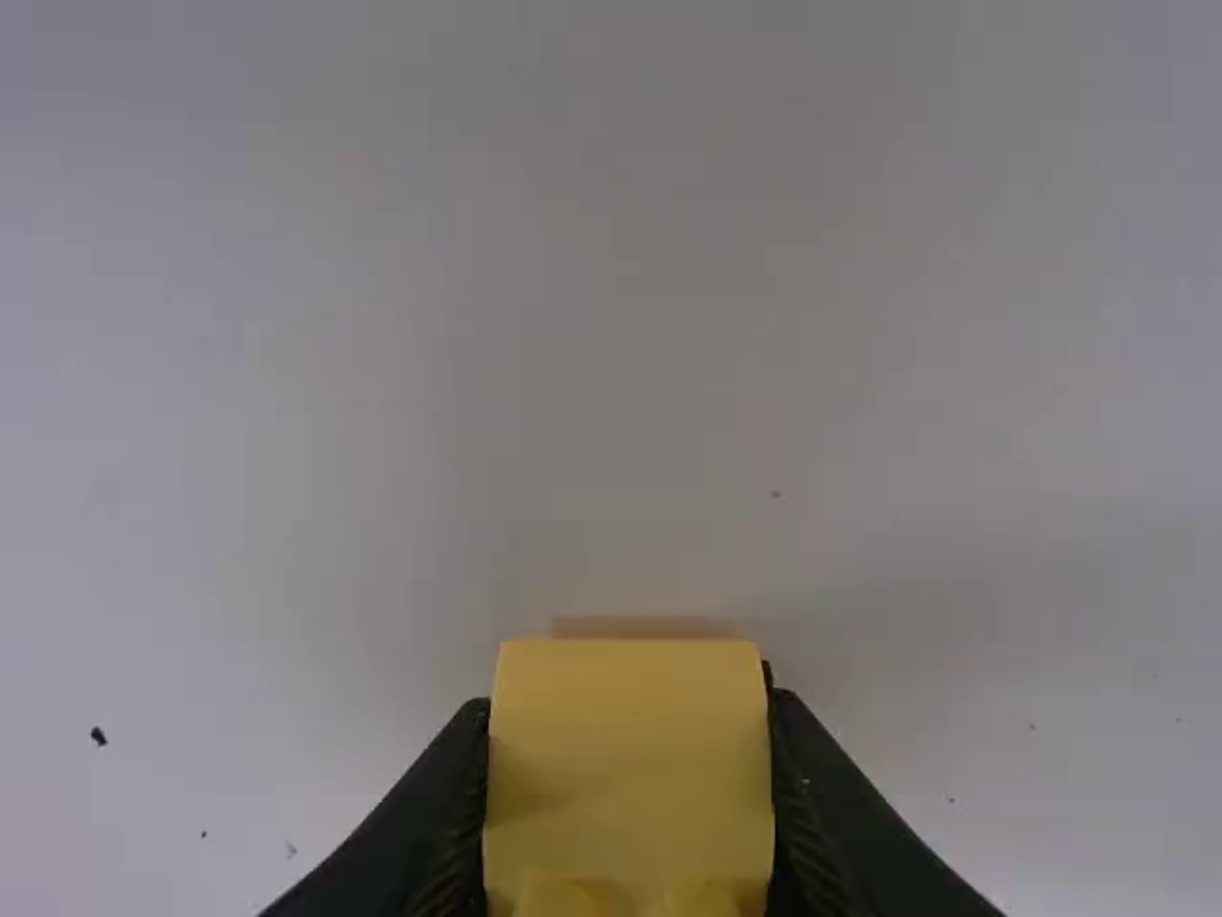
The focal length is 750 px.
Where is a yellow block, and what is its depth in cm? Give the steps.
Pixel: (631, 774)
Opposite edges: (489, 778), (768, 778)
Apparent size = 768 − 489 = 279 px
Actual size ≈ 3.0 cm
Distance = focal length × actual size / apparent size = 750 × 3.0 / 279 = 8.1 cm
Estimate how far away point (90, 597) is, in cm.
10.1
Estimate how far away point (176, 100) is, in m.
0.073
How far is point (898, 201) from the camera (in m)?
0.076
